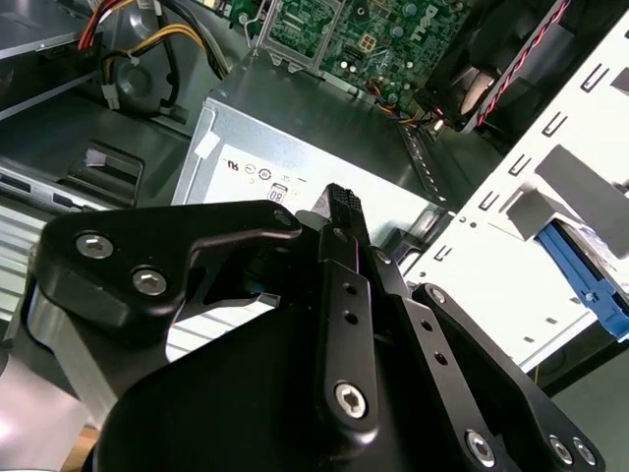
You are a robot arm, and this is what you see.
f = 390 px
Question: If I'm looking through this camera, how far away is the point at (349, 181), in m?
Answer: I'd say 0.207 meters.

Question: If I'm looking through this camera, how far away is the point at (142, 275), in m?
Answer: I'd say 0.071 meters.

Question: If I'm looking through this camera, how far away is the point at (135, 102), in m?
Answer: I'd say 0.332 meters.

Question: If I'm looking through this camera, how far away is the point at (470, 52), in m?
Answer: I'd say 0.216 meters.

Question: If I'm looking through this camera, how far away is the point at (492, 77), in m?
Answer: I'd say 0.201 meters.

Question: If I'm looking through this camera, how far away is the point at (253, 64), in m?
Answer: I'd say 0.259 meters.

